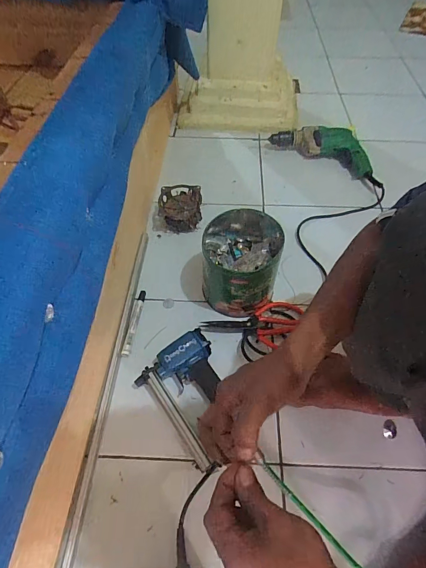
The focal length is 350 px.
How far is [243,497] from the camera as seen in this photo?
317mm

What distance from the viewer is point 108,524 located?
19.55 inches

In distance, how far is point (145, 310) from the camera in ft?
2.24

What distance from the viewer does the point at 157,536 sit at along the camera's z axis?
1.607 ft

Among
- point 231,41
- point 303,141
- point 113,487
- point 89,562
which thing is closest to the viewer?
point 89,562

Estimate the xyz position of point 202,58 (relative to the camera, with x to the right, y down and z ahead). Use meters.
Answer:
(-0.028, -0.574, 0.879)

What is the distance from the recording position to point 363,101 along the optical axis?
1067 millimetres

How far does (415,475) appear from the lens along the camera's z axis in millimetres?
525

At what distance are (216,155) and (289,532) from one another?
3.061ft

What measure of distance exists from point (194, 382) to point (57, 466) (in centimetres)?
23.4

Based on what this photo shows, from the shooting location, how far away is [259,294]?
0.64 metres

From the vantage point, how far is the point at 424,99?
1.07 m

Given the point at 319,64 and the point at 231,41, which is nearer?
the point at 231,41

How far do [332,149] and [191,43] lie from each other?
1.424ft

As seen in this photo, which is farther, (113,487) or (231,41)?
(231,41)

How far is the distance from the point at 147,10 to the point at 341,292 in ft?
2.27

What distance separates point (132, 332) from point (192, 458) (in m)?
0.24

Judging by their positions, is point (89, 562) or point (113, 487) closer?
point (89, 562)

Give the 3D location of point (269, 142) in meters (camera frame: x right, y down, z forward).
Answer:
(0.157, -0.393, 0.962)

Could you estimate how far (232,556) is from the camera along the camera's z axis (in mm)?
288

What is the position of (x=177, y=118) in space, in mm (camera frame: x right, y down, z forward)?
(-106, -497, 1040)

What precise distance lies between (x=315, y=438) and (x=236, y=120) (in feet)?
2.83

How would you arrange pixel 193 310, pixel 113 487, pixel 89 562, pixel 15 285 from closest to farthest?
pixel 15 285 < pixel 89 562 < pixel 113 487 < pixel 193 310
